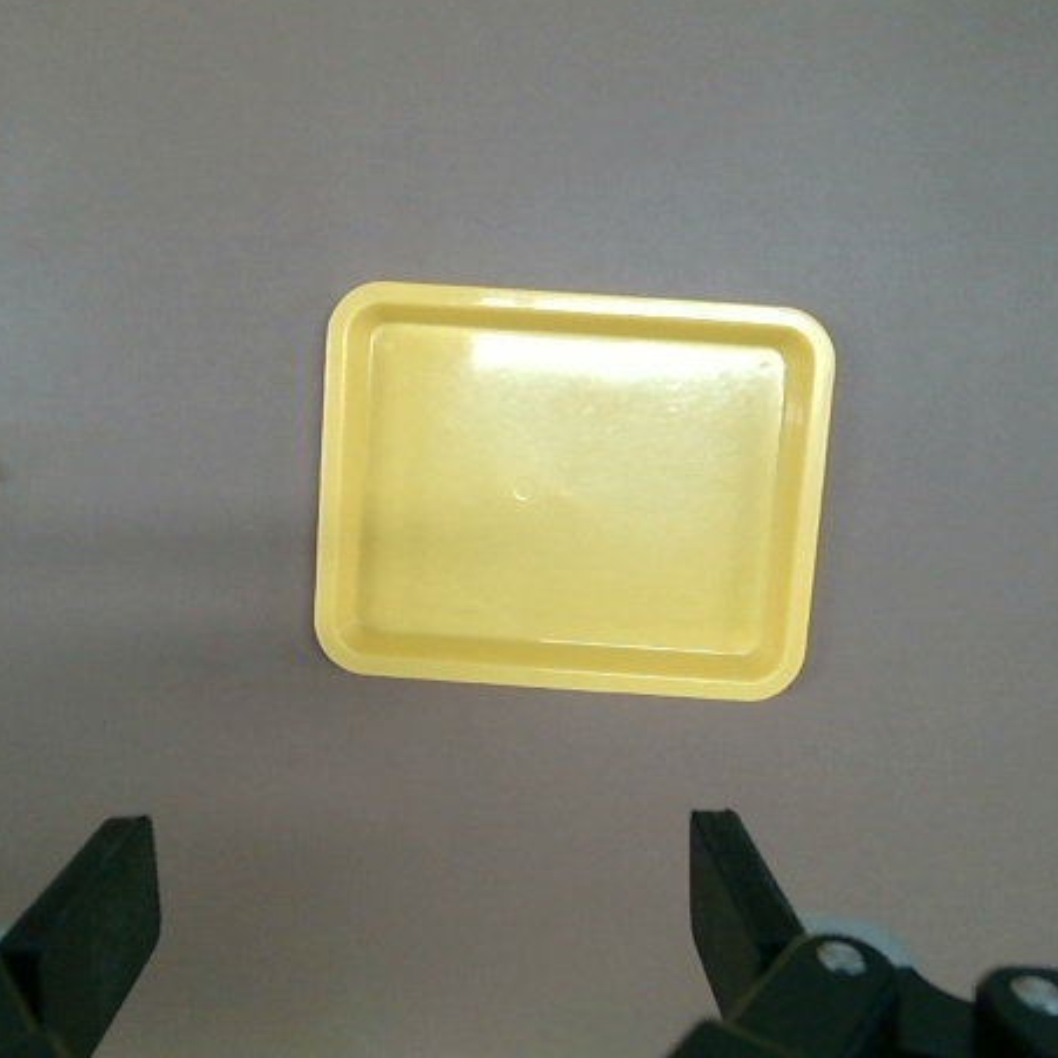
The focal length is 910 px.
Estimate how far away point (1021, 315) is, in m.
0.61
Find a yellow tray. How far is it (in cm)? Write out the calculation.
Location: (575, 482)
Endpoints: (322, 475), (820, 508)
Span in the image = √((820 − 322)² + (508 − 475)²) = 499 px
Physical span ≈ 33.2 cm
Depth = focal length × physical span ÷ span in the image = 910 × 33.2 ÷ 499 = 60.5 cm
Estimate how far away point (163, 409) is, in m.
0.63
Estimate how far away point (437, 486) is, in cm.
63.3
